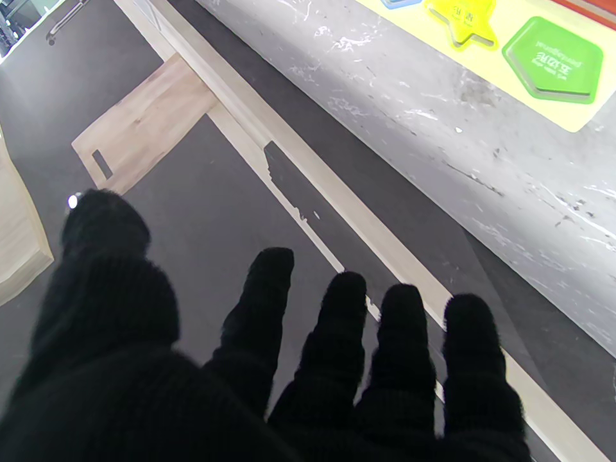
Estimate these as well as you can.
the green pentagon width	0.046 m.
the green pentagon range from camera	0.165 m.
